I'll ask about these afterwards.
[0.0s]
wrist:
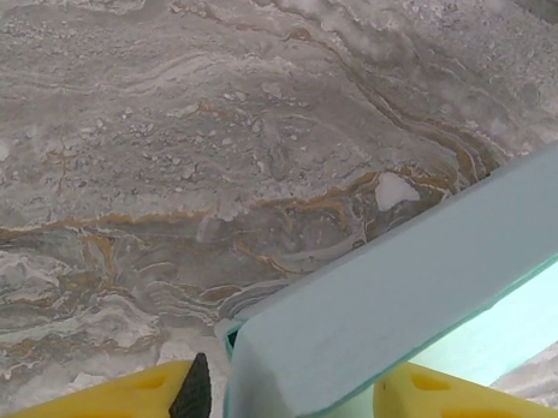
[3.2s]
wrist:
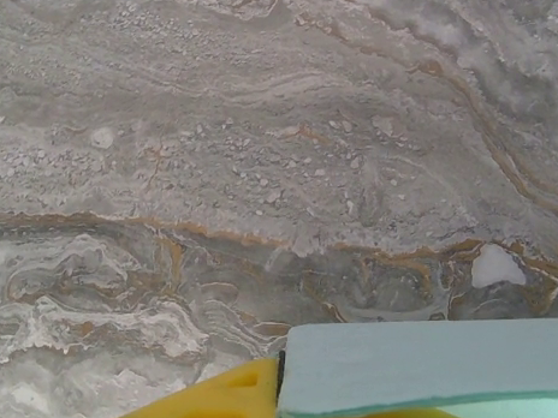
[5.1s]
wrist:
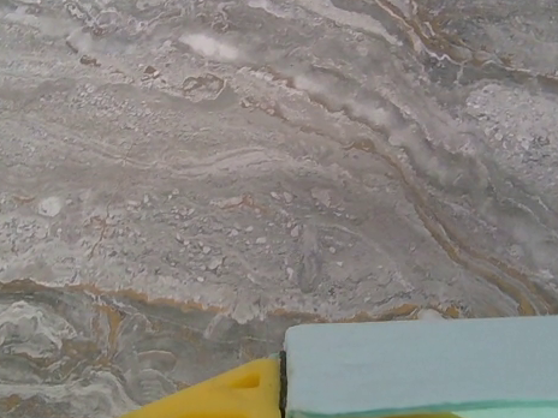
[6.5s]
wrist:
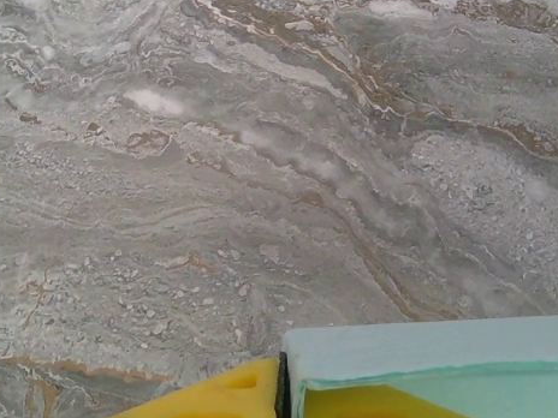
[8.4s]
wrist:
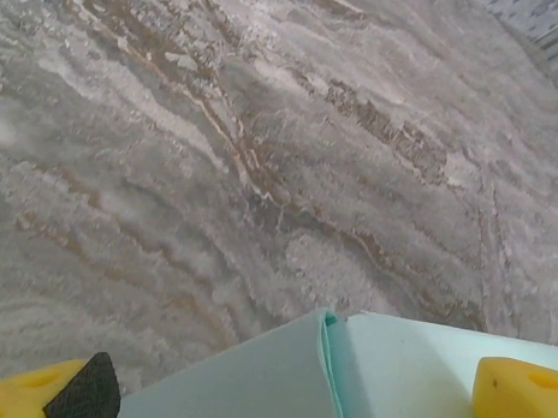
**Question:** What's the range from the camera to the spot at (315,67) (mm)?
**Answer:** 291

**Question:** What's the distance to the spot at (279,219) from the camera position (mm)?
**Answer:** 226

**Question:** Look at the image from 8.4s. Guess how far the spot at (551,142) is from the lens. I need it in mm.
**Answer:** 529

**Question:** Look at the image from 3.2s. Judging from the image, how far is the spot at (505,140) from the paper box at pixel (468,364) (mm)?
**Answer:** 152

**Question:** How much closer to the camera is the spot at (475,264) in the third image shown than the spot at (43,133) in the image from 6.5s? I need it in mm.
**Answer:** 32

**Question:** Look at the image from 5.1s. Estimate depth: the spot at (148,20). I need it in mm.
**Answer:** 258

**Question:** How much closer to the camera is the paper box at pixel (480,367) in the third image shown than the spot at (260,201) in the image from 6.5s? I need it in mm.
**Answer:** 151

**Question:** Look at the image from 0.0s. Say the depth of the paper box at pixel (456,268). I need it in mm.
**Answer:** 90

